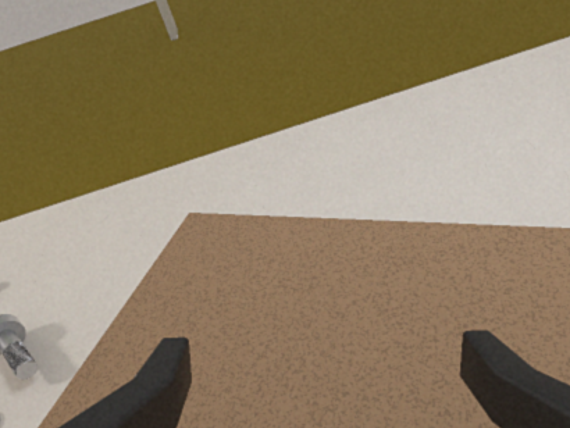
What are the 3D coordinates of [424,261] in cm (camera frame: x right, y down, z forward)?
(5.3, 1.8, 17.9)

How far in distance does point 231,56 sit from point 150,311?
2540mm

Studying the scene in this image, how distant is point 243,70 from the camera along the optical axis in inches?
92.96

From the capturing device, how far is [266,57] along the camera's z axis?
2.419 metres

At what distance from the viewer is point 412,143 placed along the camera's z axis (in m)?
0.359

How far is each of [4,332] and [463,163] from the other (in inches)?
12.32

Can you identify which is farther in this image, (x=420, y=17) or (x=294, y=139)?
(x=420, y=17)

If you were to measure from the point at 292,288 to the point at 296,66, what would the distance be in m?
2.177

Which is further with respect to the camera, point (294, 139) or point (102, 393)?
point (294, 139)

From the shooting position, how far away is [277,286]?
18.8cm

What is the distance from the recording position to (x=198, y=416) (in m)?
0.152

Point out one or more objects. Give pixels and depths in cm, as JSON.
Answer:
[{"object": "bolt", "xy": [10, 345], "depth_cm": 27.0}]

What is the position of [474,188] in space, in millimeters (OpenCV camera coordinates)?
(122, -16, 304)

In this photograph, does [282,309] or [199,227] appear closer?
[282,309]

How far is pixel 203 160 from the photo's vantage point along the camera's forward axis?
0.417 meters

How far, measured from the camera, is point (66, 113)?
8.235 feet

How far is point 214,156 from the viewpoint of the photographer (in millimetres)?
418

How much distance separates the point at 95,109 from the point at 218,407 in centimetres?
256.5
